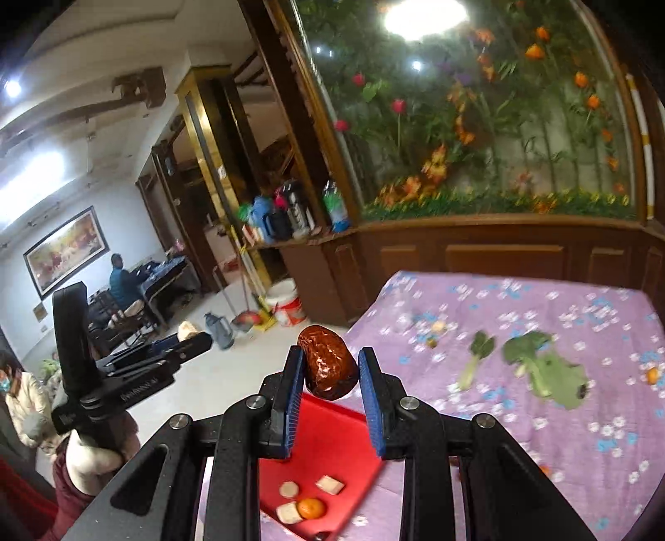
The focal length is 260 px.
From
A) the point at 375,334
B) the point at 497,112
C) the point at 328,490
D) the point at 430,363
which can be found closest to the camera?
the point at 328,490

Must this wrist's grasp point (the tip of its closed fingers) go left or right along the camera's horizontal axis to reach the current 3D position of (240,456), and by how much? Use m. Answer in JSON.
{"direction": "left", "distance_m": 0.024}

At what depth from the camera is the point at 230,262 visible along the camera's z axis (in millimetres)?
4263

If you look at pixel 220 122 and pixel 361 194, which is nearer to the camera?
pixel 361 194

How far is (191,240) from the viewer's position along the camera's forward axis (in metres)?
3.281

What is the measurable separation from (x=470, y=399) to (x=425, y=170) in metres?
1.160

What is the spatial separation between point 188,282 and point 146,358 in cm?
405.6

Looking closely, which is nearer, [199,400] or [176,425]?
[176,425]

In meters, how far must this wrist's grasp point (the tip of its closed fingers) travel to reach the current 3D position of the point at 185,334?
0.164

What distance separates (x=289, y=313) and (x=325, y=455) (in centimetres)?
174.7

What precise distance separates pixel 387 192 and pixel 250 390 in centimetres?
156.7

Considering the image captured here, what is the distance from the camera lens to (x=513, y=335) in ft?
1.421

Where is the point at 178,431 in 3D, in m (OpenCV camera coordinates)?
(-0.046, 0.044, 0.059)

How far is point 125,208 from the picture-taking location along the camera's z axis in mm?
3375

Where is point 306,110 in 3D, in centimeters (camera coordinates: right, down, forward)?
(-14.9, -121.5, 144.6)

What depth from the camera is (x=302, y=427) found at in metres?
0.419

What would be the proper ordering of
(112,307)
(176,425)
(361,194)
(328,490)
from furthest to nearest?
1. (112,307)
2. (361,194)
3. (328,490)
4. (176,425)

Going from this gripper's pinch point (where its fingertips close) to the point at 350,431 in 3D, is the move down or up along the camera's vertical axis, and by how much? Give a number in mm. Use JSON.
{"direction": "down", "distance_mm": 212}

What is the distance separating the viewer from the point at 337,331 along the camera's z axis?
1897mm

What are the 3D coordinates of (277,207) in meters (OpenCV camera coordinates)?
(-0.359, -0.563, 1.726)

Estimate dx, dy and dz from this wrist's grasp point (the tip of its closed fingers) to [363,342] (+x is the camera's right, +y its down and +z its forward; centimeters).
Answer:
(8.1, 9.5, 46.7)

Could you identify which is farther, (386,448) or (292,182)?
(292,182)

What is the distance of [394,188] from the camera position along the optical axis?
1.345 metres

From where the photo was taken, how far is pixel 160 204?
12.351ft

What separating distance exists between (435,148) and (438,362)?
3.619ft

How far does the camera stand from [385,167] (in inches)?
51.86

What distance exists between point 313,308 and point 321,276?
1.208 feet
